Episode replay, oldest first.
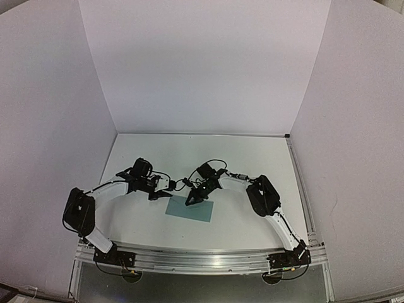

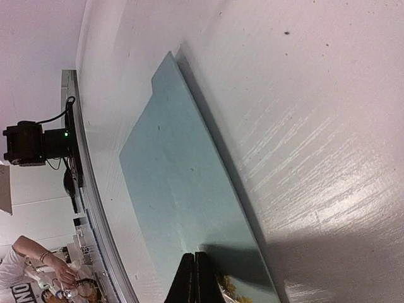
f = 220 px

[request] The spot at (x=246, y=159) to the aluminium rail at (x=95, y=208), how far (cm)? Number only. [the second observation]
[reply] 32.4
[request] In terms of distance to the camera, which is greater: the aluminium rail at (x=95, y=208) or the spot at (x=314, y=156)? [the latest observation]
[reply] aluminium rail at (x=95, y=208)
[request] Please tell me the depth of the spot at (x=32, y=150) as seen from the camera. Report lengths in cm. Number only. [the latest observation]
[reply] 33.3
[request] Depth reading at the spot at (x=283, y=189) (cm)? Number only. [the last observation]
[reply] 6.0
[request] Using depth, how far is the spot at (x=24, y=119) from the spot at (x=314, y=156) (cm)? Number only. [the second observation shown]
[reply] 72.5
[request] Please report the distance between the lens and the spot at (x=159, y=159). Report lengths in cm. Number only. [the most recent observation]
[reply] 12.0
